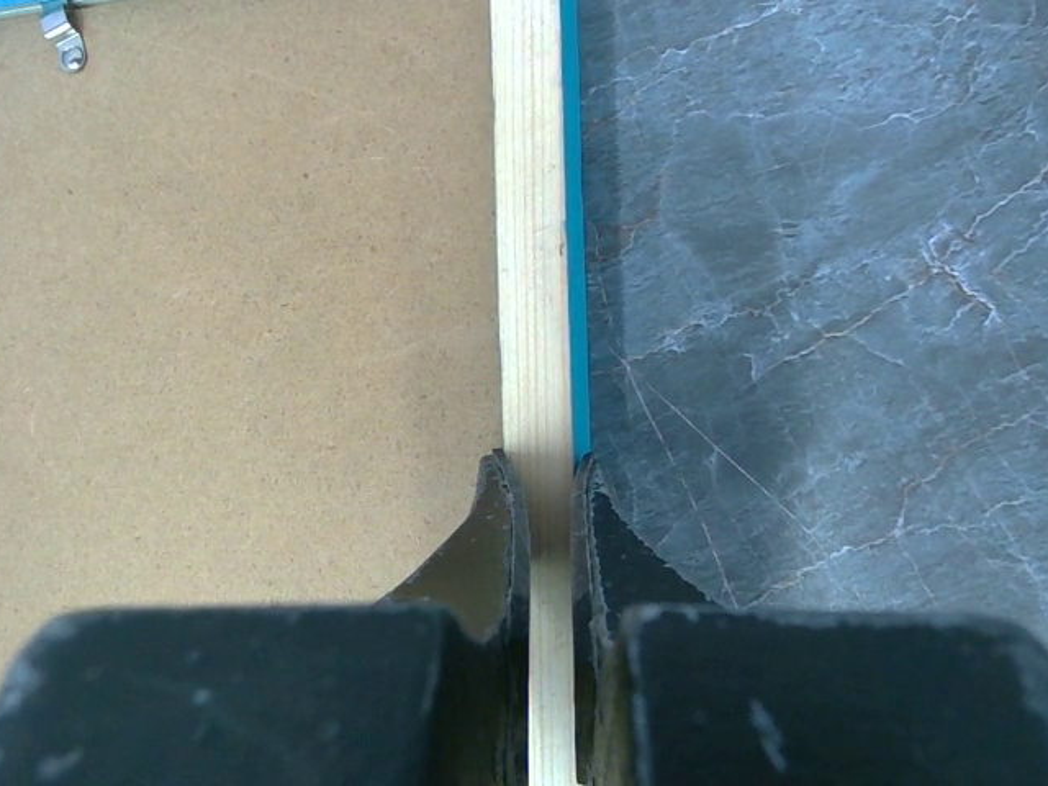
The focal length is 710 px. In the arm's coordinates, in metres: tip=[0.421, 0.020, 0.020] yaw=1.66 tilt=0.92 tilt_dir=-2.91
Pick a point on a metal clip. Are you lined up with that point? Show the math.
Metal clip: pixel (59, 31)
Going straight down, the gripper lands at: (566, 470)
Gap right in the image ≈ -0.131 m
Gap up in the image ≈ 0.111 m
Image right, in the arm's axes = (cos(yaw), sin(yaw)) = (cos(1.66), sin(1.66)) = (-0.089, 0.996)
Image up, in the arm's axes = (-sin(yaw), cos(yaw)) = (-0.996, -0.089)
Move = gap right · image right + gap up · image up = -0.131 · (-0.089, 0.996) + 0.111 · (-0.996, -0.089) = (-0.099, -0.140) m
Target = tip + move = (0.421, 0.020) + (-0.099, -0.140) = (0.322, -0.120) m
Length of the move = √((-0.099)² + (-0.140)²) = 0.171 m
Lined up (within 0.02 m)? 0.171 ≥ 0.02, so no
